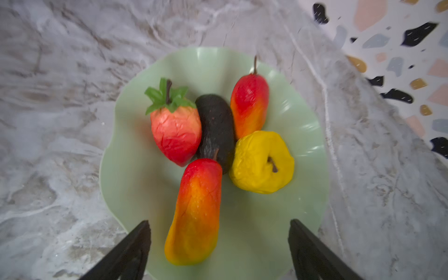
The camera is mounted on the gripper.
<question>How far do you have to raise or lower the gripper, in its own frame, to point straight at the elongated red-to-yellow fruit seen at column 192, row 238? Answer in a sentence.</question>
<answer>The TCP, moving up or down in gripper coordinates to center on the elongated red-to-yellow fruit seen at column 192, row 238, needs to go 2.6 cm down.</answer>
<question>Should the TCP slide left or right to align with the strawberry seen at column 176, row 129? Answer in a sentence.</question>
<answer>Relative to the gripper, the strawberry seen at column 176, row 129 is on the left.</answer>
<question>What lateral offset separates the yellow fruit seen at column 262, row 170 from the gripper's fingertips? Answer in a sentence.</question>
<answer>I need to move sideways to line up with the yellow fruit seen at column 262, row 170, and the move is 4.1 cm right.</answer>
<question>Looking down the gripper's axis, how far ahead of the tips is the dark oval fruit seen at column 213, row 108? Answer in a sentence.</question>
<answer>Looking down the gripper's axis, the fingertips are behind the dark oval fruit seen at column 213, row 108 by 10.9 cm.</answer>
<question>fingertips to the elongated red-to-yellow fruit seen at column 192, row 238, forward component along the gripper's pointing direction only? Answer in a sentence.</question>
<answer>Along the tool axis, the elongated red-to-yellow fruit seen at column 192, row 238 sits beyond the tool tip by 1.0 cm.</answer>
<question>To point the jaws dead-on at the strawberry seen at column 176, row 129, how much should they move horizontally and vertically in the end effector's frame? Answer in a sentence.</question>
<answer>The in-plane displacement from the gripper axis to the strawberry seen at column 176, row 129 amounts to 3.6 cm left and 3.2 cm up.</answer>
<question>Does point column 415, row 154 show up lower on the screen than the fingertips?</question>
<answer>No.</answer>
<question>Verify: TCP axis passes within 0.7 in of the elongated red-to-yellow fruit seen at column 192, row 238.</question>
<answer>No.</answer>
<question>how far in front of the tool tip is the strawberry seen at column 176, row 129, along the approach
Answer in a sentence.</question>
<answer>To be level with the strawberry seen at column 176, row 129, the gripper must still advance 6.3 cm.</answer>
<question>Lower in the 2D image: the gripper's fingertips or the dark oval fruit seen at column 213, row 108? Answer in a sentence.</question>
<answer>In the 2D image, the gripper's fingertips appear lower than the dark oval fruit seen at column 213, row 108.</answer>
